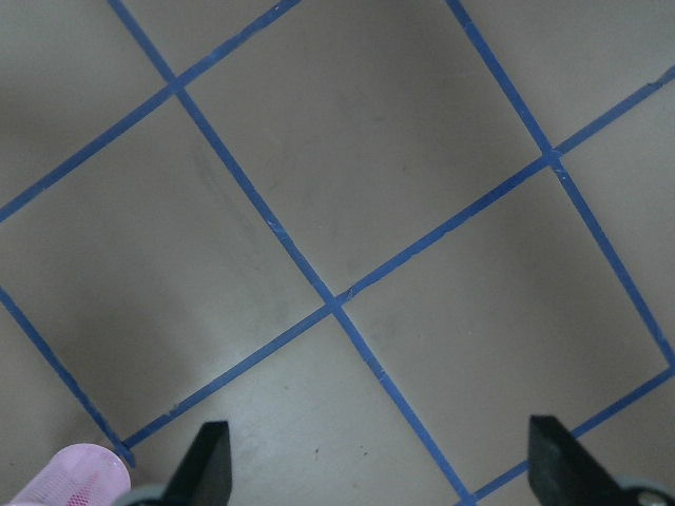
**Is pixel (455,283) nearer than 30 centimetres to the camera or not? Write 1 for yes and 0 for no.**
0

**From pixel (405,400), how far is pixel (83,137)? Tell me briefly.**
distance from pixel (405,400) to pixel (83,137) is roughly 378 millimetres

